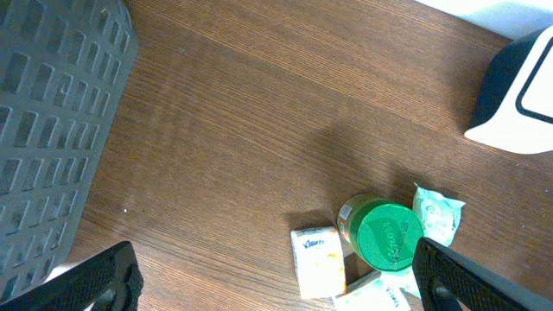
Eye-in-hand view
Prompt: I'm wondering how far the spot at (23, 18) is from the spot at (498, 218).
a: 143.6 centimetres
b: 50.4 centimetres
c: 85.1 centimetres
Response: b

Prompt: How much distance lies between the spot at (488, 139) and the spot at (179, 123), point to point?
a: 38.3 centimetres
b: 70.5 centimetres
Response: a

Prompt: From where the camera is, is the spot at (488, 139) the more distant one compared to the spot at (23, 18)?
a: No
b: Yes
Response: b

